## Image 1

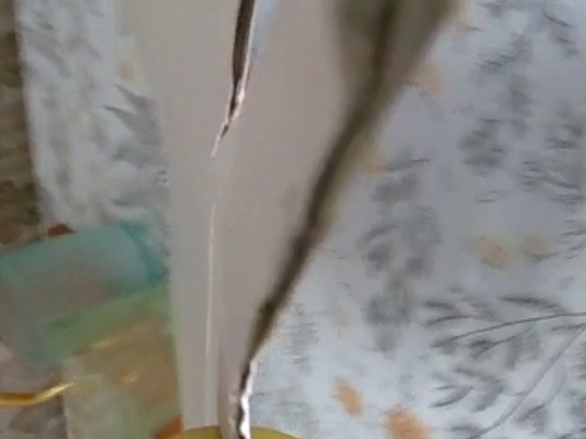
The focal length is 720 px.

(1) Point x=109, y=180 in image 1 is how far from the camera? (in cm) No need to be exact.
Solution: 49 centimetres
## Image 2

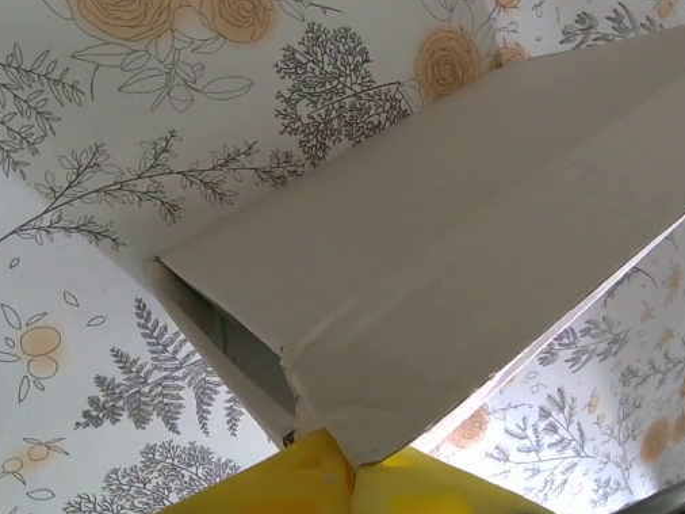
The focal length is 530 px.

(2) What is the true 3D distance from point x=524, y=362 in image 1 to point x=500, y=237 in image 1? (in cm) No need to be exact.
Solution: 5 centimetres
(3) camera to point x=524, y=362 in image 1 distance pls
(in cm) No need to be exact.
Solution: 28 centimetres
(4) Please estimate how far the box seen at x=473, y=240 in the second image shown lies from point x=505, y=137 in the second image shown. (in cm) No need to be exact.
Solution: 6 centimetres
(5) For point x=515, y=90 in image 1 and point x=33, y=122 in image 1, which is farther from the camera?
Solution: point x=33, y=122 in image 1
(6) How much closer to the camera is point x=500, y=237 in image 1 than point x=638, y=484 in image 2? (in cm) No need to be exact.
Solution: 16 centimetres
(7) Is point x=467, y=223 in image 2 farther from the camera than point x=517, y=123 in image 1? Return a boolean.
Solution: false
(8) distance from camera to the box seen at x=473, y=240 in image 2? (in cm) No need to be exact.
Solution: 11 centimetres
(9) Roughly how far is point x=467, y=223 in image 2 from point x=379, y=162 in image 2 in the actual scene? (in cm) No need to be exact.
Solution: 8 centimetres
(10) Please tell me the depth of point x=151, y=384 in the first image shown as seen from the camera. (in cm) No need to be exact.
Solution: 39 centimetres
